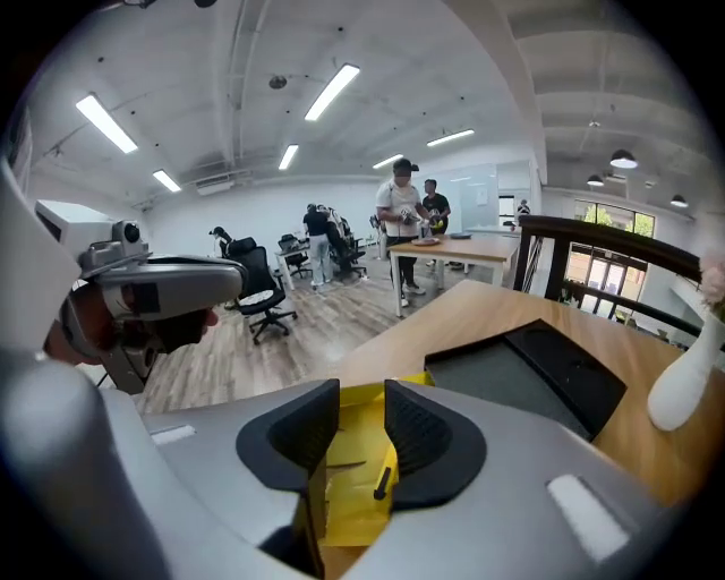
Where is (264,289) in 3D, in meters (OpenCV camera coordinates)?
(-1.257, -0.060, 2.035)

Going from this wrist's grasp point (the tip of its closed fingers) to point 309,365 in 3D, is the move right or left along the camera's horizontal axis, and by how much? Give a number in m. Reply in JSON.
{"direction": "left", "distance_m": 0.472}

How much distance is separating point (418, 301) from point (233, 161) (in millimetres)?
5195

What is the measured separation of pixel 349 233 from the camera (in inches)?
139.63

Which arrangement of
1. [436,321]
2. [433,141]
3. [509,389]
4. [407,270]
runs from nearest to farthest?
1. [509,389]
2. [436,321]
3. [407,270]
4. [433,141]

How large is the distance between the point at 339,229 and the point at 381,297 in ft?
5.262

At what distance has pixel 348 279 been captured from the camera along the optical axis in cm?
342.4

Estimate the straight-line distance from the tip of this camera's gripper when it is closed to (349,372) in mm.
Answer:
263

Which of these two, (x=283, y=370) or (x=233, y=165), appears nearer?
(x=283, y=370)

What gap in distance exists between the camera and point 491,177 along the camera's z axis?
3.319 m

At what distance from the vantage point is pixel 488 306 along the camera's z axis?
471mm

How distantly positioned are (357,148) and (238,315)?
18.711 feet

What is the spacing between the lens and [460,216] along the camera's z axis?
4425 mm

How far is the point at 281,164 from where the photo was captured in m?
3.284

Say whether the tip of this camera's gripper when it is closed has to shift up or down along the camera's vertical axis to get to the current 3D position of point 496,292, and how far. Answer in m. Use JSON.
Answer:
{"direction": "up", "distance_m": 0.058}

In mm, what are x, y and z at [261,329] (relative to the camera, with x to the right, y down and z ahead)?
(-1254, 433, 1930)

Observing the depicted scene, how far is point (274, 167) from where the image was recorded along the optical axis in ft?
12.732

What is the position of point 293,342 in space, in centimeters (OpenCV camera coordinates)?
(-76.0, 53.9, 179.8)

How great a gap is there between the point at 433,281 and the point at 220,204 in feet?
18.649

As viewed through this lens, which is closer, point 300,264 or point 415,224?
point 415,224

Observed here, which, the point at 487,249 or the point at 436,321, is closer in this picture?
the point at 436,321

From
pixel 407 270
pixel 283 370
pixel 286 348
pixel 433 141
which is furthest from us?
pixel 433 141

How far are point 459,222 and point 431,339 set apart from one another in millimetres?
5438

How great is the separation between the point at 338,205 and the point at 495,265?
217.74 inches

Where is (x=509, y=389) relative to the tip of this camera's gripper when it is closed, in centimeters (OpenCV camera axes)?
(21.7, 8.3, 7.6)

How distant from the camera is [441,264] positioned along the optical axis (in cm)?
224.9

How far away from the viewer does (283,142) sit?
129.96 inches
